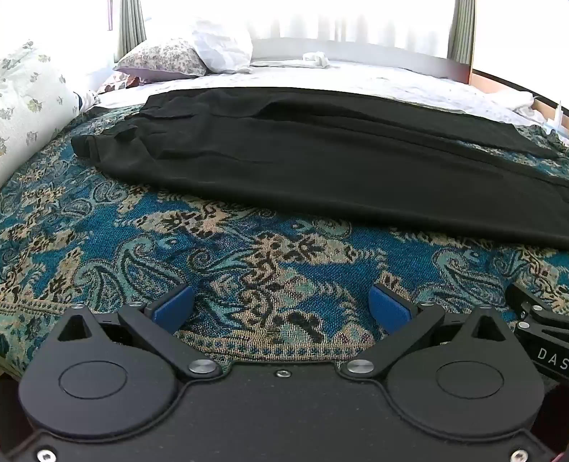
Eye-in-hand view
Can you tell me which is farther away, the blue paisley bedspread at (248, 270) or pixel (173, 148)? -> Pixel (173, 148) is more distant.
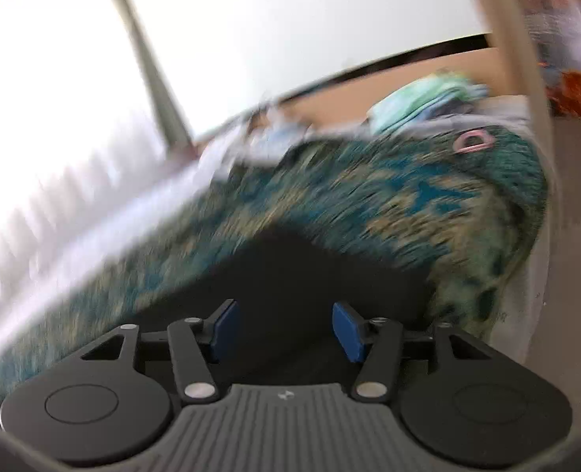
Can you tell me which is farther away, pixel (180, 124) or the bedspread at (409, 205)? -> Pixel (180, 124) is more distant.
